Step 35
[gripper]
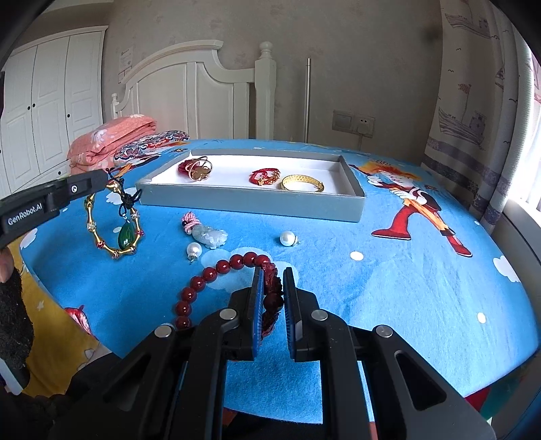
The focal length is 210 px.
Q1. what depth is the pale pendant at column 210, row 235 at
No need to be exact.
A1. about 18 cm

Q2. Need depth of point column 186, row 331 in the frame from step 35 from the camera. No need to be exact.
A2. about 7 cm

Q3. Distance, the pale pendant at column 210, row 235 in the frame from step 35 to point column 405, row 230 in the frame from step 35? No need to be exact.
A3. about 22 cm

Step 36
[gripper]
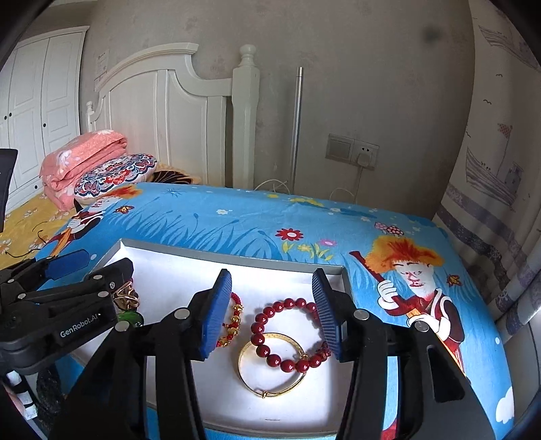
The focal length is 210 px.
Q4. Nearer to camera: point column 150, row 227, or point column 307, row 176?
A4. point column 150, row 227

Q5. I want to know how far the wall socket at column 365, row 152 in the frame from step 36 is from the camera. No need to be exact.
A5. about 62 cm

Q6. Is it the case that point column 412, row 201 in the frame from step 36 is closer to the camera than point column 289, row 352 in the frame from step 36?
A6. nope

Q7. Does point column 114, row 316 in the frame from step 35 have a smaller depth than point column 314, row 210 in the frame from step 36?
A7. yep

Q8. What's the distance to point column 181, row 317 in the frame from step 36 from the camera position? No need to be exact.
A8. about 7 cm

